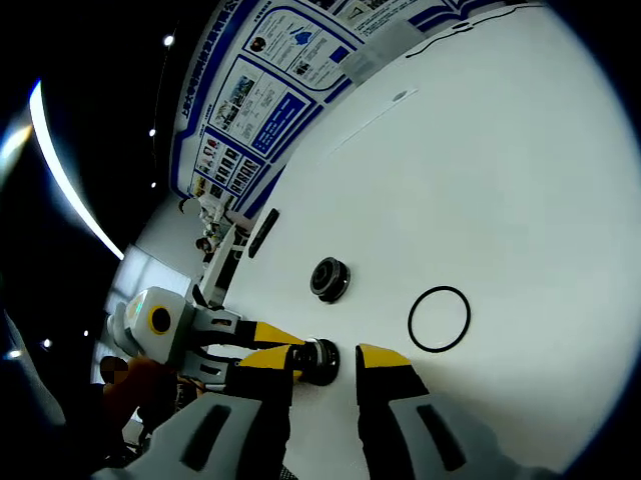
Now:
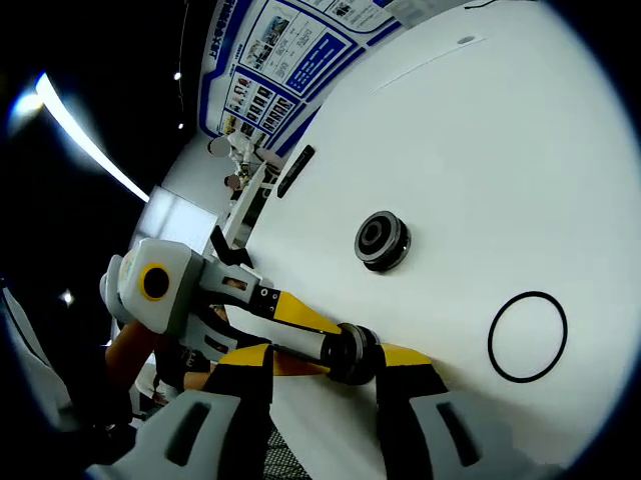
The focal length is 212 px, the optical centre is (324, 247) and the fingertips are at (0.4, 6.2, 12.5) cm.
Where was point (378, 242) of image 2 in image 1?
[325, 279]
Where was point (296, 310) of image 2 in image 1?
[271, 332]
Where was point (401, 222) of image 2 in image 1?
[340, 263]
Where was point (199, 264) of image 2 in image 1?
[192, 310]
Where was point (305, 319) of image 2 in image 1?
[278, 337]
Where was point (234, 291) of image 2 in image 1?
[222, 327]
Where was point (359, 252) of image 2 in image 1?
[313, 289]
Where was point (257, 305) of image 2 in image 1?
[241, 334]
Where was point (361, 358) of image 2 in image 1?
[321, 362]
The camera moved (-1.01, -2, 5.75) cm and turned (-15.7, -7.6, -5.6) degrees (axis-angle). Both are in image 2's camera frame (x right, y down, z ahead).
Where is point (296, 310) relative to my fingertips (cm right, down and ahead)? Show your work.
Same point in image 1: (271, 332)
Lens distortion: too large to triangulate
Estimated depth ≈ 13.4 cm
Right of the camera = (x − centre x) × depth / focal length = (296 − 324) × 13.4 / 212 = -1.8 cm
Down from the camera = (y − centre y) × depth / focal length = (310 − 247) × 13.4 / 212 = 4.0 cm
From the fingertips = (right, down, depth) − fingertips = (-1.8, 4.0, 13.4) − (0.4, 6.2, 12.5) = (-2.2, -2.2, 0.9) cm
Between the fingers? no
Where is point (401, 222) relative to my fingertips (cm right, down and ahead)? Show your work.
Same point in image 1: (340, 263)
Lens distortion: too large to triangulate
Estimated depth ≈ 14.1 cm
Right of the camera ≈ 5.3 cm
Down from the camera ≈ -1.8 cm
From the fingertips = (right, down, depth) − fingertips = (5.3, -1.8, 14.1) − (0.4, 6.2, 12.5) = (4.9, -8.0, 1.6) cm
Between the fingers? no
